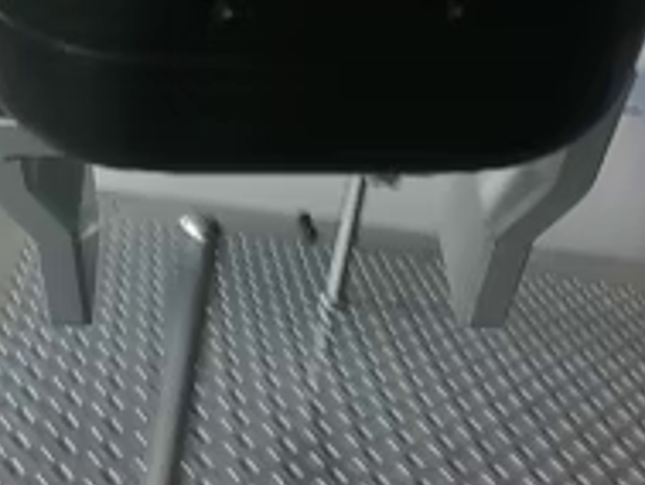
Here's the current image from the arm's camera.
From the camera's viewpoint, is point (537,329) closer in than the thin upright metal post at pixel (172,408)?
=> Nope
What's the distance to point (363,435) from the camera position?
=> Approx. 503 millimeters
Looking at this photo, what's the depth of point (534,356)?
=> Approx. 629 millimeters
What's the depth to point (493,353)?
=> Approx. 620 millimeters
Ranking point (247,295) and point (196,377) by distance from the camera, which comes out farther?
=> Point (247,295)
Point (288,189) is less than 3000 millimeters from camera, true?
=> Yep
